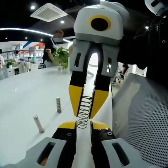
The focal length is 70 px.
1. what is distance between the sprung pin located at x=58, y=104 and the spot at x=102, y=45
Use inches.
8.3
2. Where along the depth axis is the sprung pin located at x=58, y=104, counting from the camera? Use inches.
9.0
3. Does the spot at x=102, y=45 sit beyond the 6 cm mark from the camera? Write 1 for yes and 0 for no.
1
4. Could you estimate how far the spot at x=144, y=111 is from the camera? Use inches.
5.4
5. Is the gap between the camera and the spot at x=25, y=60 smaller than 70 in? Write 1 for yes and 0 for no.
0
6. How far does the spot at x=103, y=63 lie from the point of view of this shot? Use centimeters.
11.1
